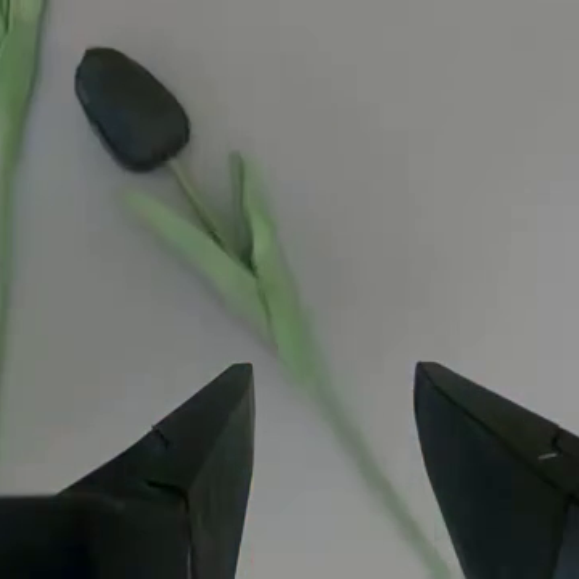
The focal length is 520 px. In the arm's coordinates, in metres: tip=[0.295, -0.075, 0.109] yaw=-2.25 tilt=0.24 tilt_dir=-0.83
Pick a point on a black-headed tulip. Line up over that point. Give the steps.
Black-headed tulip: pixel (134, 110)
Going straight down, the gripper lands at: (297, 303)
Offset right in the picture ≈ -0.062 m
Offset up in the picture ≈ 0.073 m
Picture right, in the arm's axes = (cos(yaw), sin(yaw)) = (cos(-2.25), sin(-2.25)) = (-0.628, -0.778)
Picture up, in the arm's axes = (-sin(yaw), cos(yaw)) = (0.778, -0.628)
Move = offset right × picture right + offset up × picture up = -0.062 × (-0.628, -0.778) + 0.073 × (0.778, -0.628) = (0.096, 0.002) m
Goal = tip + move = (0.295, -0.075) + (0.096, 0.002) = (0.391, -0.073) m
Length of the move = √(0.096² + 0.002²) = 0.096 m
Lined up before moving (within 0.02 m)? 0.096 ≥ 0.02, so no
